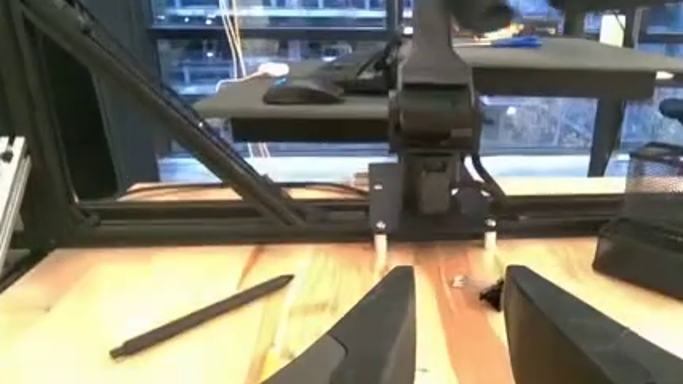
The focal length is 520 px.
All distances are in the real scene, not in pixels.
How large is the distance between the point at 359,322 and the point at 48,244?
20.52 inches

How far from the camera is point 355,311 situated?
3.27 inches

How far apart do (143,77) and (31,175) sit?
0.14 metres

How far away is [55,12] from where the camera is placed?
1.483 ft

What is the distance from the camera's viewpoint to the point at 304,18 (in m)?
3.26

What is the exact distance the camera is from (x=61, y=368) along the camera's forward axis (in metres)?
0.36

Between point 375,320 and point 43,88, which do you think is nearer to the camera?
point 375,320

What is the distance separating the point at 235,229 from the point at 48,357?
18.5 centimetres

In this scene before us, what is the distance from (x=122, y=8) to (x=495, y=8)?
2.91 meters

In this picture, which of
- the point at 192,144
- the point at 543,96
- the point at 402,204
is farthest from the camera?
the point at 543,96

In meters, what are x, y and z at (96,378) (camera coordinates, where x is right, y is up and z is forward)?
(-0.150, -0.116, 0.346)

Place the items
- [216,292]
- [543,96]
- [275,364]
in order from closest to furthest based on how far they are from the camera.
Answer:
[275,364], [216,292], [543,96]

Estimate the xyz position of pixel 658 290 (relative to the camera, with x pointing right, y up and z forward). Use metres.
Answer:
(0.259, -0.081, 0.392)

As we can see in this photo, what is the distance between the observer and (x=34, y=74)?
473mm

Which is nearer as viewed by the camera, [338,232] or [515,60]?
[338,232]

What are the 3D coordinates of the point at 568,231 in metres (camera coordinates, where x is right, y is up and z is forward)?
(0.228, -0.039, 0.496)

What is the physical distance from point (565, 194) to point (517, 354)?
1.675 ft

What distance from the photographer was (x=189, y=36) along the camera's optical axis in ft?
10.89

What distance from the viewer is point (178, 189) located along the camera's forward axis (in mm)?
669

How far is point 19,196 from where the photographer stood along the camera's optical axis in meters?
0.48

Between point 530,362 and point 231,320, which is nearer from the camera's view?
point 530,362

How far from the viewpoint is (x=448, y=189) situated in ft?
1.62

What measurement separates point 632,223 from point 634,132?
9.844 ft
